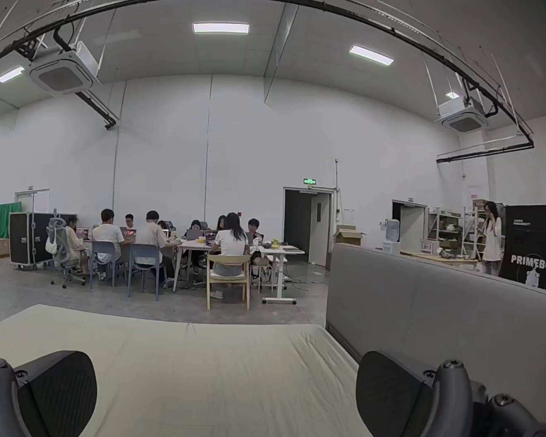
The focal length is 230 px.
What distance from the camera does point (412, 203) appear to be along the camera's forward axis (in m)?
7.456

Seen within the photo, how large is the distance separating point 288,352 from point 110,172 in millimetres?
6582

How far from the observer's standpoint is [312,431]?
50.2cm

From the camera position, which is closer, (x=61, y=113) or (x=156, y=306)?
(x=156, y=306)

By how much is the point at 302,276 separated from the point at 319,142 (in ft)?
12.780

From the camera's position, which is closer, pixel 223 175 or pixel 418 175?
pixel 223 175

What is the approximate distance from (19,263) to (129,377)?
532.2 cm

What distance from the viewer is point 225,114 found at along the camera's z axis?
6.124 metres

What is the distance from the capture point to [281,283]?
3208 mm

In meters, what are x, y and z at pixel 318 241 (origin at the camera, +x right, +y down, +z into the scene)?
(1.398, 0.675, 7.138)

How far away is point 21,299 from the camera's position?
1.742 m

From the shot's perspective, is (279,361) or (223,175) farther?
(223,175)

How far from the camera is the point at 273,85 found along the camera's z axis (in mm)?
6467

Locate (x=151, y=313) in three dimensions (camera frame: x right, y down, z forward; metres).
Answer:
(-1.405, 1.113, 2.336)

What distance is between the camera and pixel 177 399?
57.3 centimetres

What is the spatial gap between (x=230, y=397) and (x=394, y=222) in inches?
188.92

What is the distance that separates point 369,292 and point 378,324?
15.0 cm

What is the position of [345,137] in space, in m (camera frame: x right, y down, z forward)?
(2.282, -2.506, 6.902)

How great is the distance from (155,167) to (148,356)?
585.2cm

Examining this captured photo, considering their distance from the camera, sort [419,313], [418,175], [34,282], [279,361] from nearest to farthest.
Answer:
[419,313]
[279,361]
[34,282]
[418,175]

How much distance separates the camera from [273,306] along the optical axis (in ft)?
10.133

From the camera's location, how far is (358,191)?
22.783 feet

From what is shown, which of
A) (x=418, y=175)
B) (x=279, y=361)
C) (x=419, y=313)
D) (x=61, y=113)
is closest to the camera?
(x=419, y=313)
